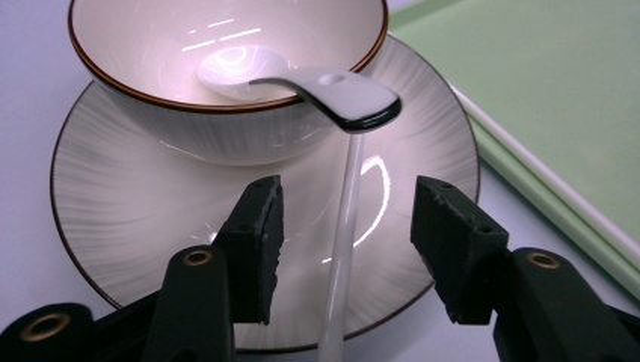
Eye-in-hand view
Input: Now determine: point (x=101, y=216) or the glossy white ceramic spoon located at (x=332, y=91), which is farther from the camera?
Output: Point (x=101, y=216), I'd say.
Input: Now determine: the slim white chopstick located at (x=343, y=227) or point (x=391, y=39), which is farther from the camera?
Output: Point (x=391, y=39), I'd say.
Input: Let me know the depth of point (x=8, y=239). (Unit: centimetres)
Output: 14.5 cm, roughly.
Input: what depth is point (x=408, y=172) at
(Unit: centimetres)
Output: About 16.4 cm from the camera.
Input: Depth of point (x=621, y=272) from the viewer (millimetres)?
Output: 150 mm.
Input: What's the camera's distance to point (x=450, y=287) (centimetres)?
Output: I'd say 7.7 cm.
